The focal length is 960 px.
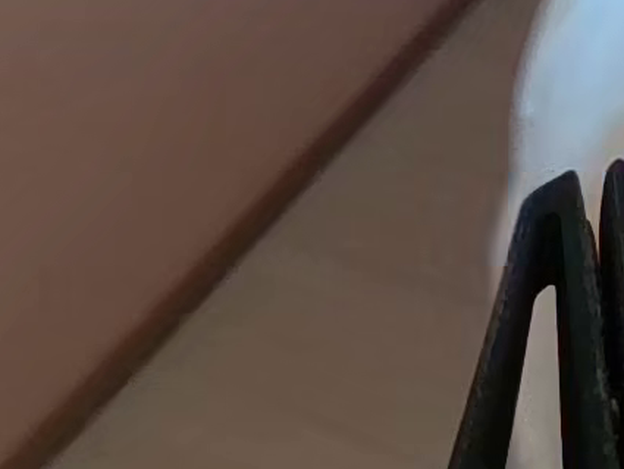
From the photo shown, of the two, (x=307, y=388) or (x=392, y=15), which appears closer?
(x=307, y=388)

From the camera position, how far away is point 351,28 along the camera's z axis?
1316mm

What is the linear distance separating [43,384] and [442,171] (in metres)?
0.52

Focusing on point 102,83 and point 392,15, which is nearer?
point 102,83

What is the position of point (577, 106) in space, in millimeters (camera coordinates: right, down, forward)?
(129, -62, 448)

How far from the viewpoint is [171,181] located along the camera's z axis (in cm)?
115.1

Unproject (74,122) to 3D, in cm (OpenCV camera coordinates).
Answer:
(-23.3, -11.3, 104.5)

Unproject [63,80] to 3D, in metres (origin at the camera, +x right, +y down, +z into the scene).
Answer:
(-0.238, -0.153, 1.025)

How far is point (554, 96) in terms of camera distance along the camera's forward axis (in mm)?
485

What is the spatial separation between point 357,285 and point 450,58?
426mm

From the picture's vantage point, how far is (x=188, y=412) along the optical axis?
3.630ft

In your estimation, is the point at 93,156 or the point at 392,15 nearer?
the point at 93,156

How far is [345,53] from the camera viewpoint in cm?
131.8

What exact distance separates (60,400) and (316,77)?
1.658 feet

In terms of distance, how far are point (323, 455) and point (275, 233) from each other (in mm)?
352

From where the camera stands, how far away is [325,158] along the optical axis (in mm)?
1331

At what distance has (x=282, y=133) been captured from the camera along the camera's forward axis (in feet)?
4.14

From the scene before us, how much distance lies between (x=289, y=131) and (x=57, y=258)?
35.1cm

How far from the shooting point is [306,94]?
1.28 metres

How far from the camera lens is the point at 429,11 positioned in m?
1.43

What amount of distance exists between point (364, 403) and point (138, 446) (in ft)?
0.87
